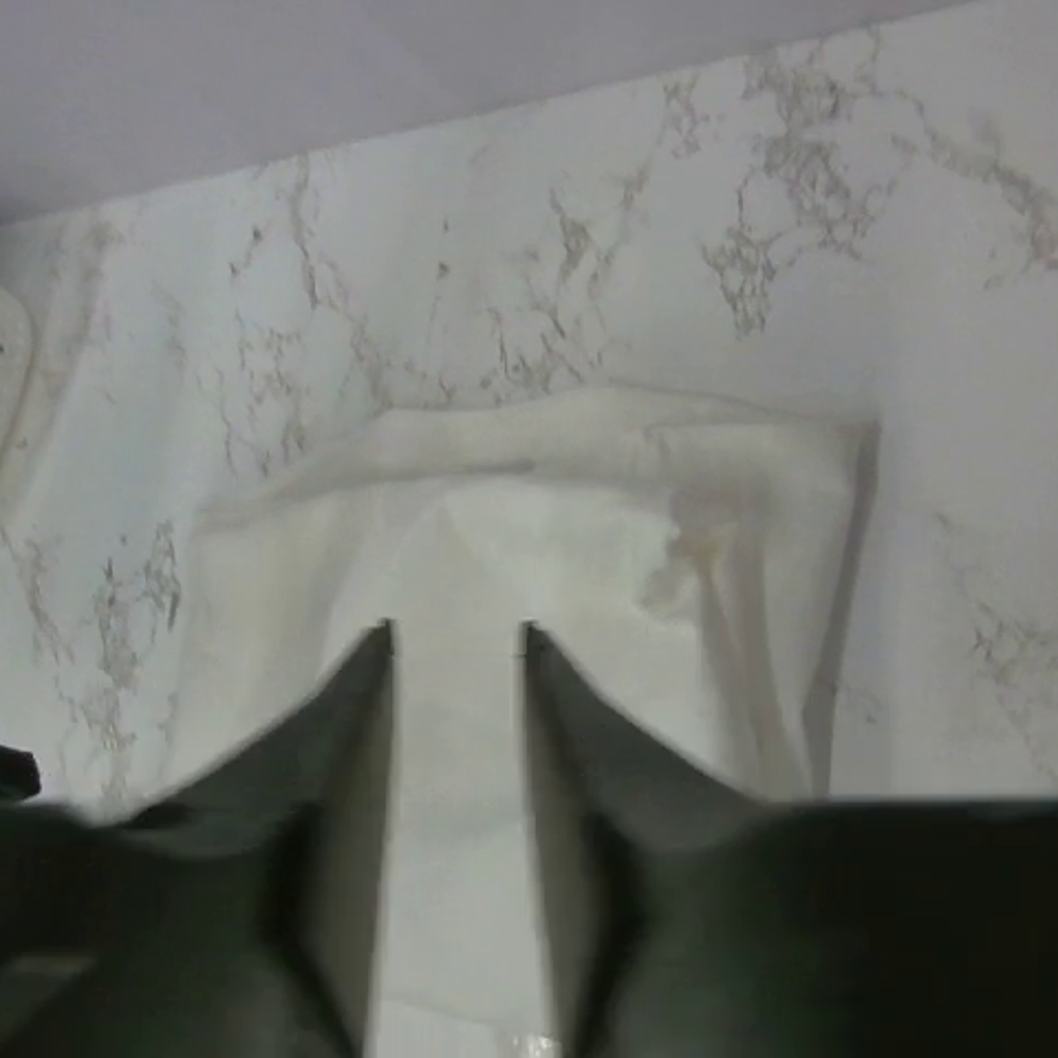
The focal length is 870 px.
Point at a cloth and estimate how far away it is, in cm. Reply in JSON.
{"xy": [666, 530], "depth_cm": 27.7}
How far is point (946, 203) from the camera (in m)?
0.327
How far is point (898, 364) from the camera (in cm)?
32.1
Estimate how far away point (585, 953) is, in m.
0.068
